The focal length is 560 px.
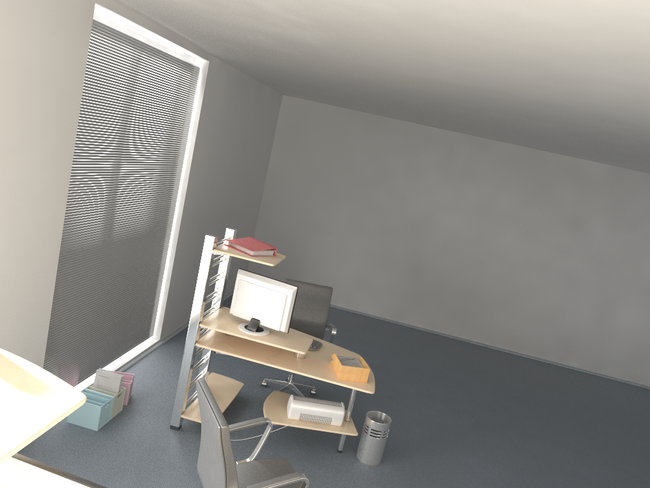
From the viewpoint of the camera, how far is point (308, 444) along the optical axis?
4.61 meters

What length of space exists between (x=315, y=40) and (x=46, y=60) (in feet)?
5.11

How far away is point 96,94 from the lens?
3848 millimetres

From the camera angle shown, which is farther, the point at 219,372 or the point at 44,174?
the point at 219,372

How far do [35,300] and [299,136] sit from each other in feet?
18.0

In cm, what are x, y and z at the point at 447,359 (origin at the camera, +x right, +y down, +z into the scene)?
(163, 154, 749)

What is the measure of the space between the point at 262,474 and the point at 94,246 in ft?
7.31

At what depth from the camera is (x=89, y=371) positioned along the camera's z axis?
15.4 feet

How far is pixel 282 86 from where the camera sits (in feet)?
23.3

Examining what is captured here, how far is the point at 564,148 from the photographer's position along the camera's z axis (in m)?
6.90

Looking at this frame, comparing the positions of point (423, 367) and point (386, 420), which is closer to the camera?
point (386, 420)

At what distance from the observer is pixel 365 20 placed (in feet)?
8.75

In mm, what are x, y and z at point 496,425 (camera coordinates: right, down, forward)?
(1758, 1863, 5786)

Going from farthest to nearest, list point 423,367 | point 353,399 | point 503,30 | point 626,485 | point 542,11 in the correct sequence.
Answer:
point 423,367 → point 626,485 → point 353,399 → point 503,30 → point 542,11

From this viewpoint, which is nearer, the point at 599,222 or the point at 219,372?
the point at 219,372

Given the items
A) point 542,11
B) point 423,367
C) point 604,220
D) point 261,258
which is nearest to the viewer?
point 542,11

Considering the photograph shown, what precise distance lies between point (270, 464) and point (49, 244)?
1.97m

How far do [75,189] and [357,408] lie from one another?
3.25m

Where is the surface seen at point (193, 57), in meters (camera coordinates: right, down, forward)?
(-1.26, -1.79, 5.41)

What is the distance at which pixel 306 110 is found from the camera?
332 inches

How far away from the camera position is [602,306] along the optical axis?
26.8ft

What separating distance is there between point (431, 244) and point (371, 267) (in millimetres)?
985

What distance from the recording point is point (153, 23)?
423 centimetres
